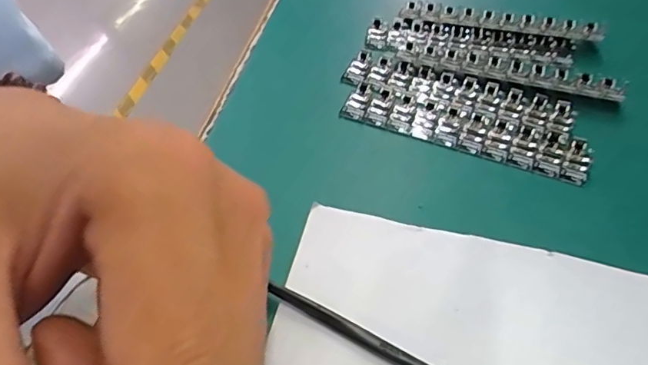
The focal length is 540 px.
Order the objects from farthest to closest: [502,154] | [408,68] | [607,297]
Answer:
[408,68] → [502,154] → [607,297]

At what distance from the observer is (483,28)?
29.7 centimetres

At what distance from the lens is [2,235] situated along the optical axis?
0.114 m

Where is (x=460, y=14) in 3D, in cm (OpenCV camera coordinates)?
(7.8, -9.6, 30.5)

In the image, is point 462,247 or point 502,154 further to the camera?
point 502,154

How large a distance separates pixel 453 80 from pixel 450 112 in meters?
0.026

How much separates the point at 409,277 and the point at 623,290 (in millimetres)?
76

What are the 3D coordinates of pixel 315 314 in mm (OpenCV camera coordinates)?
(-3, 43, 174)

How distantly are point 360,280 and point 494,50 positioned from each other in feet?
0.496

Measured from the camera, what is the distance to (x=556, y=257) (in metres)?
0.191

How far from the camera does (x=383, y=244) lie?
0.209 m

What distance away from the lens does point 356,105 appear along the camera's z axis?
25.4cm

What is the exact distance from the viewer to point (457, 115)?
0.811ft

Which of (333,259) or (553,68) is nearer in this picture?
(333,259)

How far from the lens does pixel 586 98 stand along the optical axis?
256mm

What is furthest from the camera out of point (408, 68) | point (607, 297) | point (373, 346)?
point (408, 68)

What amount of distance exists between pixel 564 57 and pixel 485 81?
0.058 metres

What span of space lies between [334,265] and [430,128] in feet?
0.252

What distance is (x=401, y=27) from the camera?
0.301 meters

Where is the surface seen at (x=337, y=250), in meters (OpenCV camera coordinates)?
(0.005, 0.028, 0.217)

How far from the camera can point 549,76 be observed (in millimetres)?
269

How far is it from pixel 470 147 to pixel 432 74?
0.165ft

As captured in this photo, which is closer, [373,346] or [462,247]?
[373,346]
